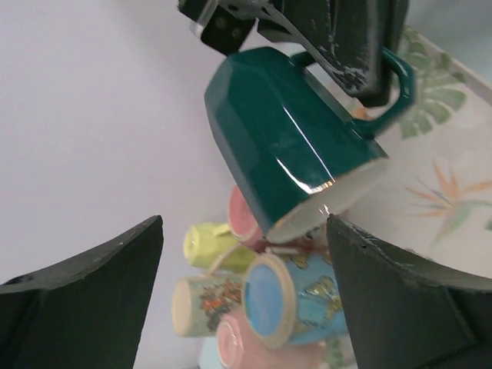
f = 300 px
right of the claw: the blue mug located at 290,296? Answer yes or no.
yes
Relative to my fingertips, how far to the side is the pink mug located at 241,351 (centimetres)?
0.5 centimetres to the left
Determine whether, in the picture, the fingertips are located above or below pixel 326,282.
above
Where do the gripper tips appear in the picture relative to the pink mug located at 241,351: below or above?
above
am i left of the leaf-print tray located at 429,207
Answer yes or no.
yes
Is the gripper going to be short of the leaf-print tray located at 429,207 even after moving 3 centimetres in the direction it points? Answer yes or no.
yes
